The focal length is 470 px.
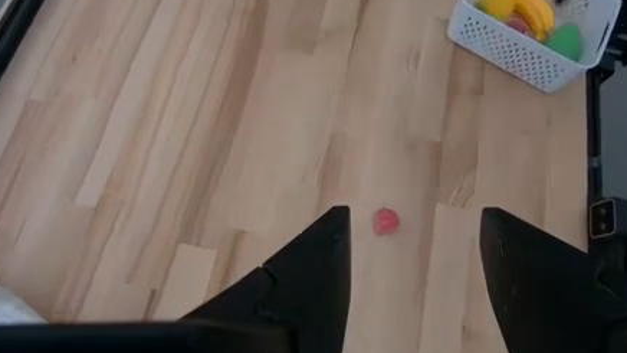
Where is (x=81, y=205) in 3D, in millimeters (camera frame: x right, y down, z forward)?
(-246, 30, 535)

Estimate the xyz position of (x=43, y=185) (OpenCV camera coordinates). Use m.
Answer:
(-0.287, 0.008, 0.541)

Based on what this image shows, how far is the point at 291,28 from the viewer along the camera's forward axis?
0.617m

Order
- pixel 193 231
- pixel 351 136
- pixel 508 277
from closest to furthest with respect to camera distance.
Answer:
pixel 508 277, pixel 193 231, pixel 351 136

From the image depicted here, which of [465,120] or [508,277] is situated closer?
[508,277]

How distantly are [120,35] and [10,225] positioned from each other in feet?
0.818

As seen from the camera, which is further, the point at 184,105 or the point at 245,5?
the point at 245,5

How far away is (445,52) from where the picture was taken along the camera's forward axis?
612mm

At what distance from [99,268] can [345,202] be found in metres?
0.266

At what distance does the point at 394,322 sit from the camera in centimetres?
50.6

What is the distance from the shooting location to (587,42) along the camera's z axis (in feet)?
1.918

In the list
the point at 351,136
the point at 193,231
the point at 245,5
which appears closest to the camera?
the point at 193,231

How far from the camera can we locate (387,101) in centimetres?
58.6

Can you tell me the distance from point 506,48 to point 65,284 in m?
0.572

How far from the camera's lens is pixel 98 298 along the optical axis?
19.94 inches

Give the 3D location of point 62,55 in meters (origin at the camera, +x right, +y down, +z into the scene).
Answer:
(-0.298, -0.146, 0.591)

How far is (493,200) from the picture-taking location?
54.9 centimetres

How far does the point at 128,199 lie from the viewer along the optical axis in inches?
21.22

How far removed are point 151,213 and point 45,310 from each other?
13.1 cm

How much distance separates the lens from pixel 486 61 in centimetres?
61.0

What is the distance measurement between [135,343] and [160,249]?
511 mm

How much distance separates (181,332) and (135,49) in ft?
2.040
